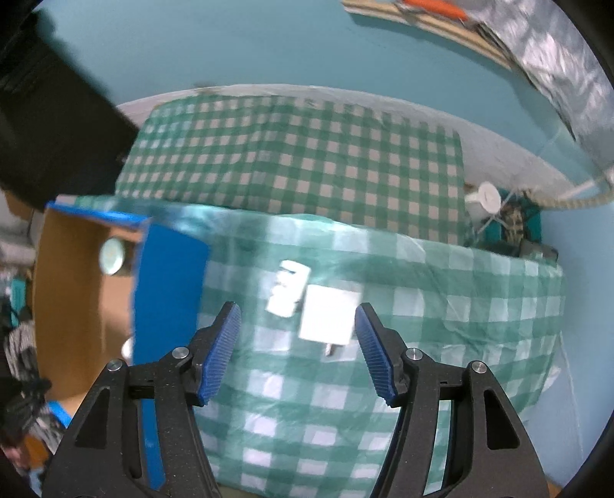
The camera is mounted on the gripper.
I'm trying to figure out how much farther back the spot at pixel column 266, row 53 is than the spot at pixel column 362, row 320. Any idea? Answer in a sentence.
The depth gap between the spot at pixel column 362, row 320 and the farther spot at pixel column 266, row 53 is 15 inches.
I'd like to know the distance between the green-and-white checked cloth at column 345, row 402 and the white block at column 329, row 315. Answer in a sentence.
The segment joining the green-and-white checked cloth at column 345, row 402 and the white block at column 329, row 315 has a length of 4 inches.
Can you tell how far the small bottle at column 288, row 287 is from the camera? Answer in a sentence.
Measured from the camera, the small bottle at column 288, row 287 is 8 inches away.
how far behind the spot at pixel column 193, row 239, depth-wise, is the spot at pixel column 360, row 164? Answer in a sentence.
In this image, the spot at pixel column 360, row 164 is behind the spot at pixel column 193, row 239 by roughly 15 inches.
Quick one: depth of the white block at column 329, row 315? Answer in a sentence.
The distance from the camera to the white block at column 329, row 315 is 8 inches.
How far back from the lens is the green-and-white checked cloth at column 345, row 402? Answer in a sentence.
The image puts the green-and-white checked cloth at column 345, row 402 at a depth of 8 inches.
